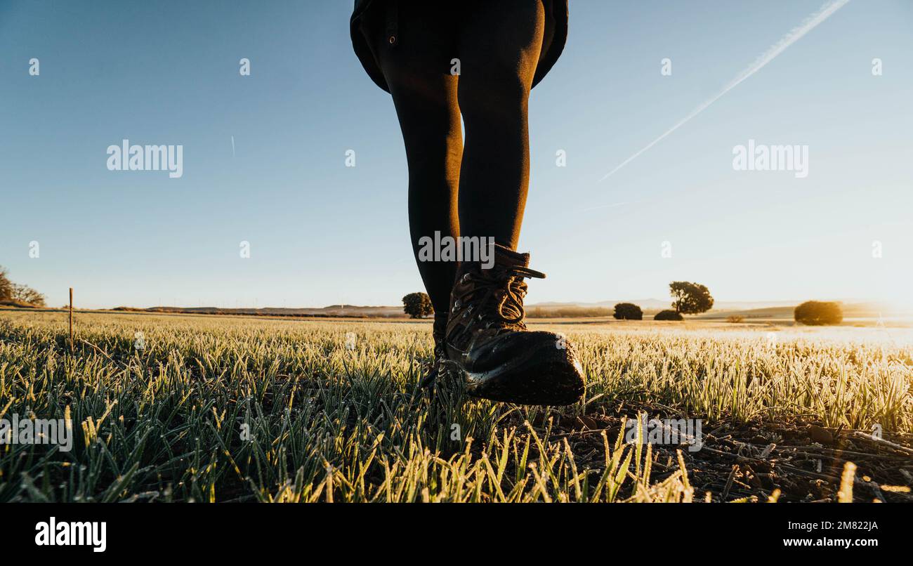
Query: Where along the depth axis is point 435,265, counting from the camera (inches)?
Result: 29.1in.
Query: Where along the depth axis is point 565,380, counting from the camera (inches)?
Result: 18.3in.
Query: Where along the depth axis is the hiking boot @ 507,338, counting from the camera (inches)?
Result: 19.7in.
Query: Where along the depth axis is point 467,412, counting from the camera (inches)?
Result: 22.2in.
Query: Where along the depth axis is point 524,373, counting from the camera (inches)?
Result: 18.1in.
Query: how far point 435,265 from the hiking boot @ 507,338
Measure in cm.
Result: 26.4cm.
